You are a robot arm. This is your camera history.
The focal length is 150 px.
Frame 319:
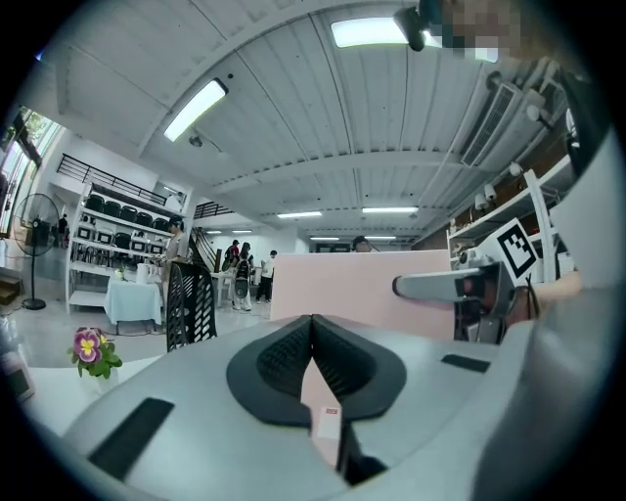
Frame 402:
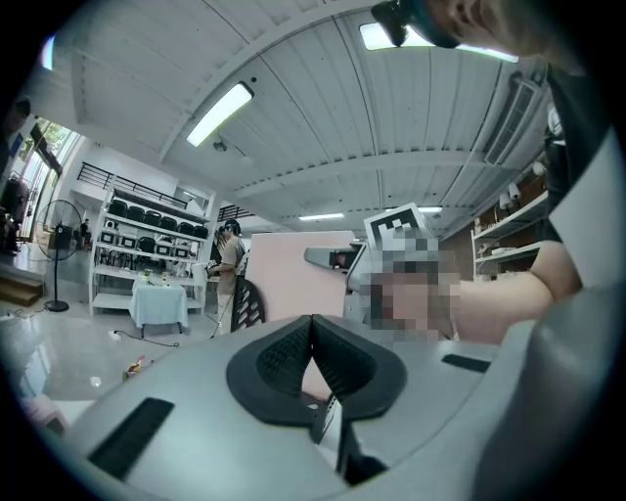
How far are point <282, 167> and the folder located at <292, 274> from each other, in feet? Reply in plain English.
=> About 9.0 ft.
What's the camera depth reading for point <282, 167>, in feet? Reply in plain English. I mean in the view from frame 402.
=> That's 8.3 ft.
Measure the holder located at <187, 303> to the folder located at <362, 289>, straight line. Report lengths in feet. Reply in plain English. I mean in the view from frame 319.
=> Looks like 1.5 ft.
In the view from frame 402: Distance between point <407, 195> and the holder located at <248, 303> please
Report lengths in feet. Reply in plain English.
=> 11.8 ft or so.
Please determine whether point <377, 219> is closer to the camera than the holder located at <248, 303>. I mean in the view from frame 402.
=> yes
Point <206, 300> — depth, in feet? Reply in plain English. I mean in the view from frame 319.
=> Roughly 1.1 ft.
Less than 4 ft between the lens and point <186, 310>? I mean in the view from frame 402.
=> no
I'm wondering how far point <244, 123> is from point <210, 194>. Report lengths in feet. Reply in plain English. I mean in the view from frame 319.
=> Roughly 7.5 ft.
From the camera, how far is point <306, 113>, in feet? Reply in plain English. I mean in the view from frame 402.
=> I'd estimate 4.6 ft.
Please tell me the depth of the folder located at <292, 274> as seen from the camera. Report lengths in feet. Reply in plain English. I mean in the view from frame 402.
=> It's roughly 0.9 ft from the lens.
